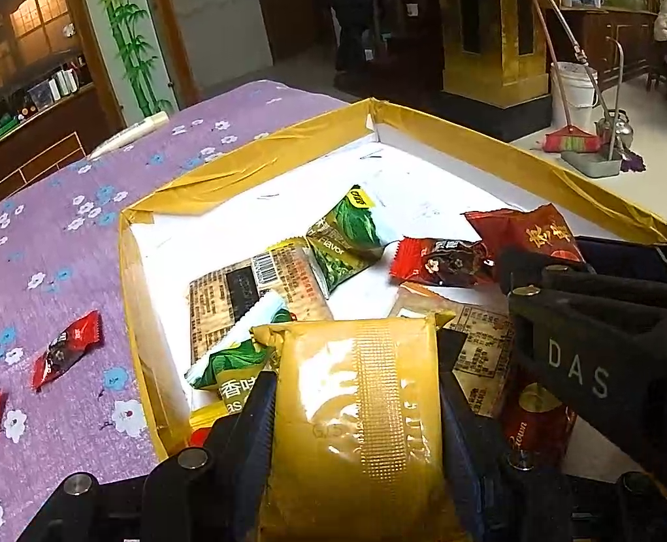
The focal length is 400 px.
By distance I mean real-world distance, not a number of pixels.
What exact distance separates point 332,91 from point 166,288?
3.187 metres

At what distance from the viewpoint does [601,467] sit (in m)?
0.114

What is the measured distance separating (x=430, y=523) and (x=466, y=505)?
0.063ft

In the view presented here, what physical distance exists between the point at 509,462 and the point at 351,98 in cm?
312.6

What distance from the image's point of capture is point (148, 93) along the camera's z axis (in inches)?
45.90

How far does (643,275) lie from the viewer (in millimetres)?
115

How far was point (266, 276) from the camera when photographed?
21.1cm

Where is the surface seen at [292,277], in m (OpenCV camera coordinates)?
(-0.021, 0.004, 0.206)

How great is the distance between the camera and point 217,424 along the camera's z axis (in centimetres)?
9.5

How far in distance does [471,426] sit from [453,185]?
21.6 centimetres

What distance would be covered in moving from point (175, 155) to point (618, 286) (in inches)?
18.52

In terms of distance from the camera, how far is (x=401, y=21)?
289.4 cm

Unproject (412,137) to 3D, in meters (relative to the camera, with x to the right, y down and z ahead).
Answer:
(0.062, -0.107, 0.303)

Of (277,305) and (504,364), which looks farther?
(277,305)

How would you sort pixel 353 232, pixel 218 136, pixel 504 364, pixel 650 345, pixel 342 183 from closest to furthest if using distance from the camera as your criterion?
pixel 650 345, pixel 504 364, pixel 353 232, pixel 342 183, pixel 218 136

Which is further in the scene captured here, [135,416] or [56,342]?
[56,342]

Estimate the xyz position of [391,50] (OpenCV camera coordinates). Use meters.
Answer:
(0.449, -1.781, 2.870)

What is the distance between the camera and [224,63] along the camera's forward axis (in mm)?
3981

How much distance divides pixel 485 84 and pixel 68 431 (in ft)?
7.168

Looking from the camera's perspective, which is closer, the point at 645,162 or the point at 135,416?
the point at 135,416

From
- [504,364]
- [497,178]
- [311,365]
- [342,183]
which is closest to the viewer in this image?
[311,365]

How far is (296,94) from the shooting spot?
54.4cm

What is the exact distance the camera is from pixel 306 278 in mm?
204
